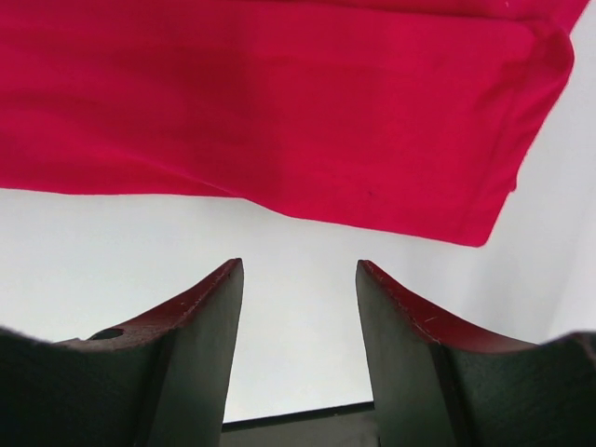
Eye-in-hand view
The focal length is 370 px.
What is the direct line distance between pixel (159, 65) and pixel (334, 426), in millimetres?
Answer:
Close to 336 millimetres.
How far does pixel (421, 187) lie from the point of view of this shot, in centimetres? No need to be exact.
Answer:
It's roughly 24 centimetres from the lens.
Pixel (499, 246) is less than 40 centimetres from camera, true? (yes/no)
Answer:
Yes
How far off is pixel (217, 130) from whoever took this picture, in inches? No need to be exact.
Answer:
The depth is 8 inches.
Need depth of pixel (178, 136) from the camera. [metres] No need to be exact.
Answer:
About 0.21 metres.
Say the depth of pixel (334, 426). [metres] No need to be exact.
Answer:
0.35 metres.
